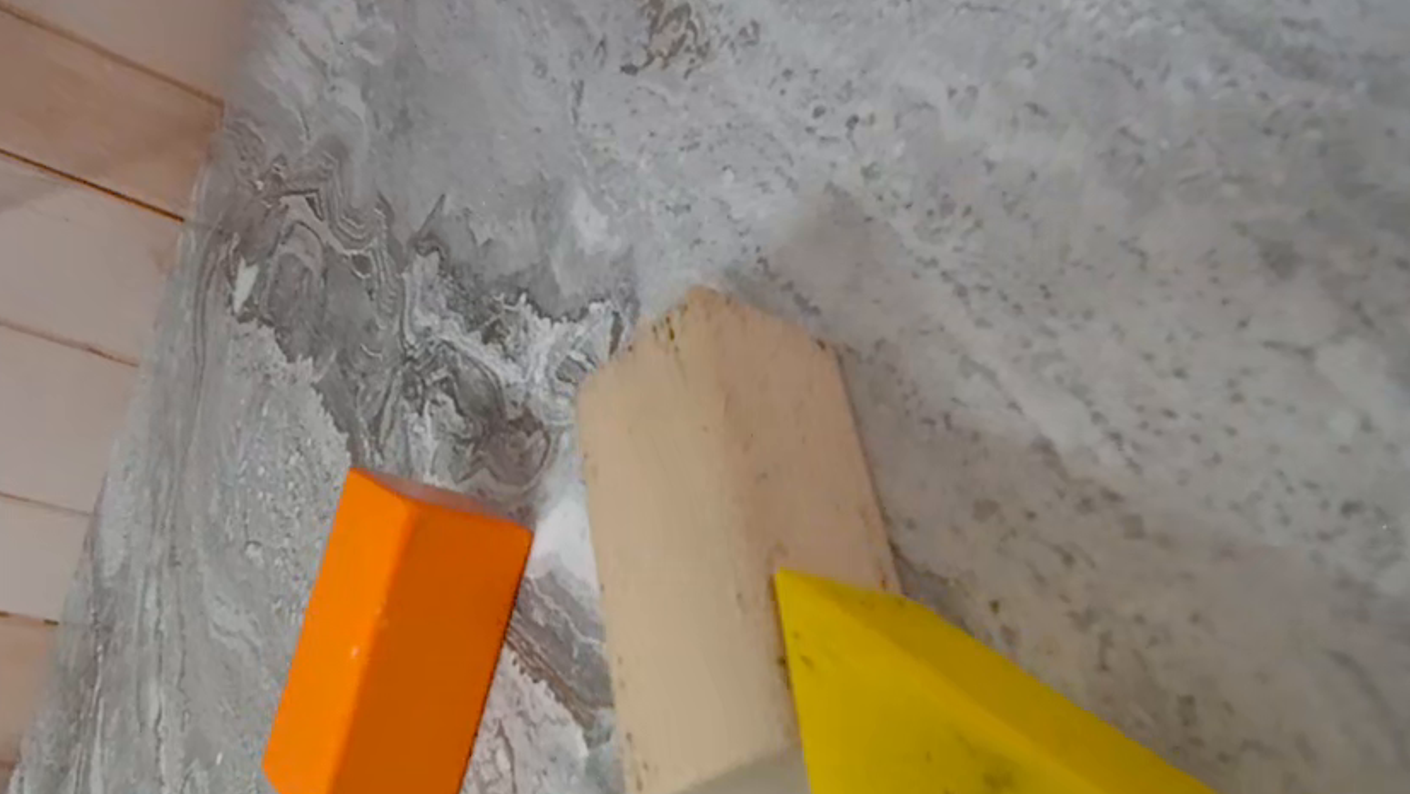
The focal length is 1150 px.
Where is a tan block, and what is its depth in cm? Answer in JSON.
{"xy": [721, 449], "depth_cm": 14.4}
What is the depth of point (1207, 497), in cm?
12.5
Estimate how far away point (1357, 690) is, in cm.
10.9
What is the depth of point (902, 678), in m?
0.115
